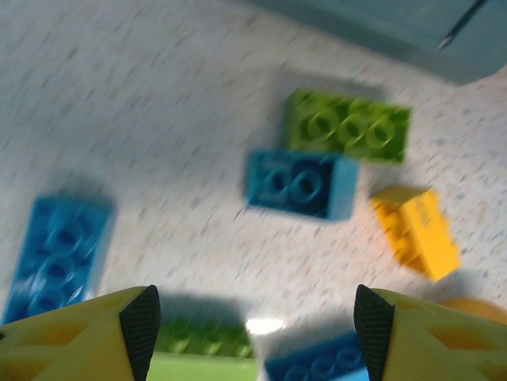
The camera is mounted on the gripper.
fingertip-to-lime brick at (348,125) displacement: Right: 0.047 metres, up: 0.030 metres, forward: 0.091 metres
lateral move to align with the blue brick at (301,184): Right: 0.021 metres
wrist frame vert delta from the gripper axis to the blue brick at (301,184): Up: 0.006 metres
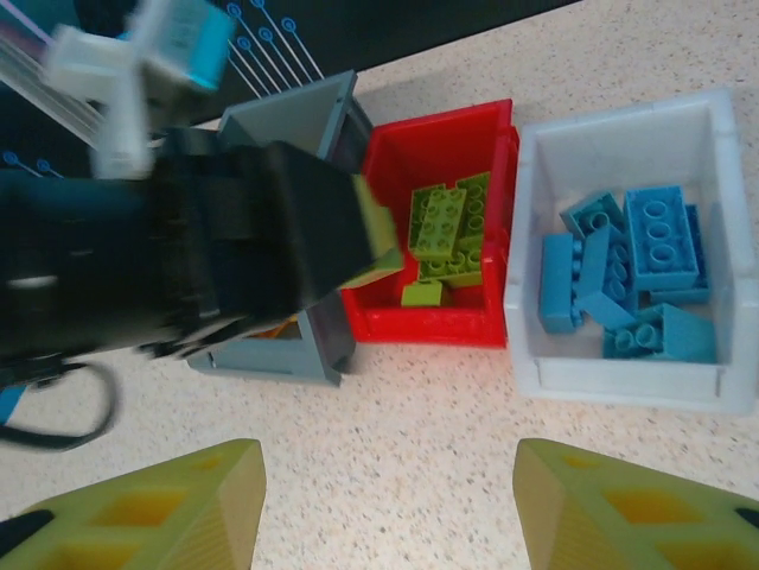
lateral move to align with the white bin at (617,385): Right: 0.132 metres
